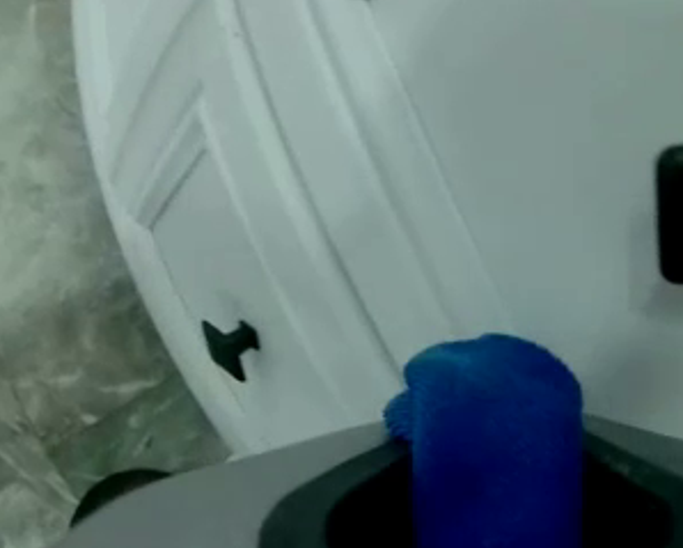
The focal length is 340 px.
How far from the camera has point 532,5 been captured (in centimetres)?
6.0

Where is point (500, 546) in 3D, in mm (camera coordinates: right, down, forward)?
(29, 62, 61)

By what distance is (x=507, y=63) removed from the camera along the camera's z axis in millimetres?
70

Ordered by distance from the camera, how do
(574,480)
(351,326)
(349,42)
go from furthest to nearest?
(351,326) → (349,42) → (574,480)

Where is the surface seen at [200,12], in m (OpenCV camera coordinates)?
(-0.066, -0.102, 0.128)

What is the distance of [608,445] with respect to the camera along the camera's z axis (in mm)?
61

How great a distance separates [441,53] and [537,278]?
0.227 ft

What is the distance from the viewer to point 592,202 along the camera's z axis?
0.227 ft

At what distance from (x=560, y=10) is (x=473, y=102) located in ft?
0.106

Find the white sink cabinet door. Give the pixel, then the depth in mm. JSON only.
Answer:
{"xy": [619, 35], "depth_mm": 50}

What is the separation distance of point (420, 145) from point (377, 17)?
4.1cm

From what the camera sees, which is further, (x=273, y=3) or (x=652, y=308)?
(x=273, y=3)

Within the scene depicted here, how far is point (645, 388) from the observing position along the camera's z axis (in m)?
0.076

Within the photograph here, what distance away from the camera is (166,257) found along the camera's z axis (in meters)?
0.235

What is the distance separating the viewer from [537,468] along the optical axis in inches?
2.50

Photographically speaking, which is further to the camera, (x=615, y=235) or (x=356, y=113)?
(x=356, y=113)

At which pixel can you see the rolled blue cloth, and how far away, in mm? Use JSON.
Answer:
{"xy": [489, 445], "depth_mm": 69}

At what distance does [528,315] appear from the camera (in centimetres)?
9.3
